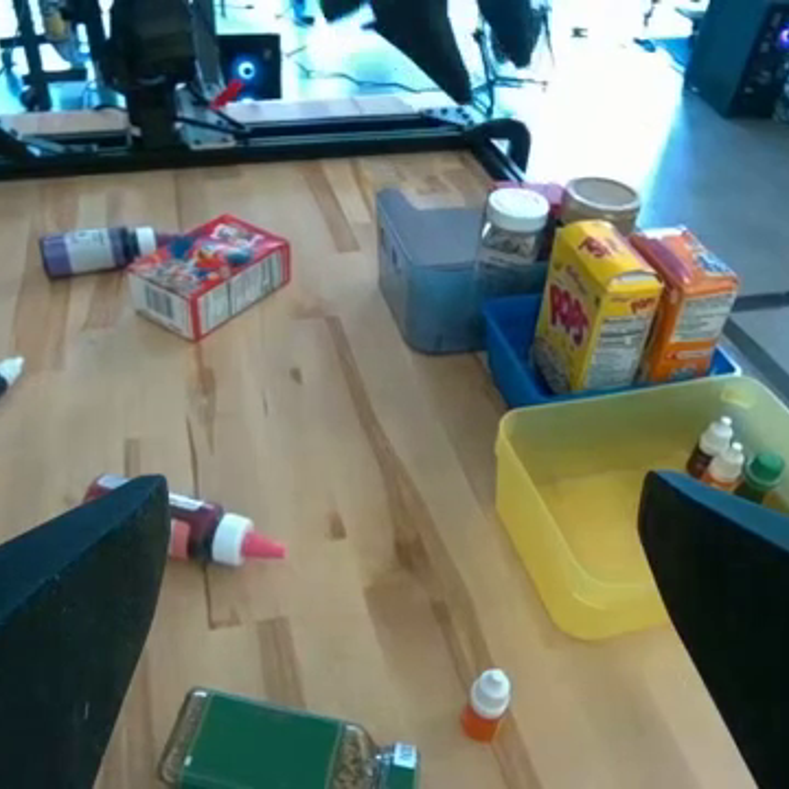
How far must the fingertips go to be at the blue bin located at (513, 314)? (Unit: m) Digits only.
0.438

Quick check: fingertips to the orange box located at (698, 277), along the approach axis, how far? (Unit: m) Digits only.
0.331

How far must I translate sideways so my jaws align with the orange box located at (698, 277)? (Unit: m) Digits only. Use signs: + is right.
0.198

